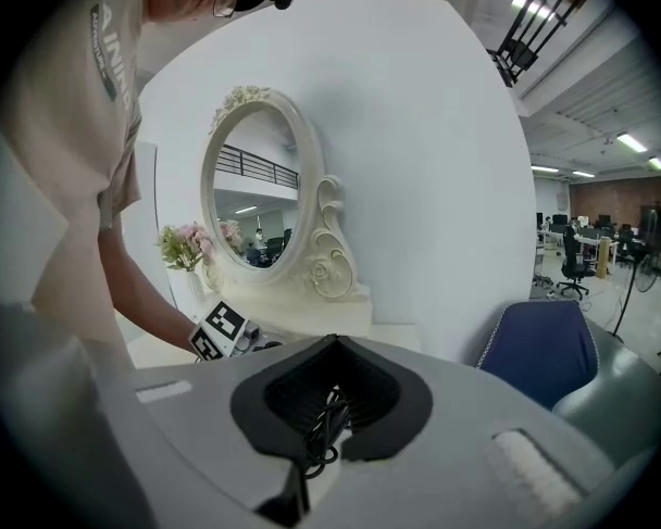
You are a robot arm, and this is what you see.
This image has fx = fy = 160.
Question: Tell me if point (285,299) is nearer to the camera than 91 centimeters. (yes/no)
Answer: Yes

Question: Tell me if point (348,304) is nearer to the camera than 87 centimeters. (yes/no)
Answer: Yes

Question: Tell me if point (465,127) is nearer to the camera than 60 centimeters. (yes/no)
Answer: Yes

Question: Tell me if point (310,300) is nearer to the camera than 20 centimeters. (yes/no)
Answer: No

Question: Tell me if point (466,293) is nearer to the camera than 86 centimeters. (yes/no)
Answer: Yes

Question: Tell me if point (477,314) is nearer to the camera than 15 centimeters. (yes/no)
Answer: No

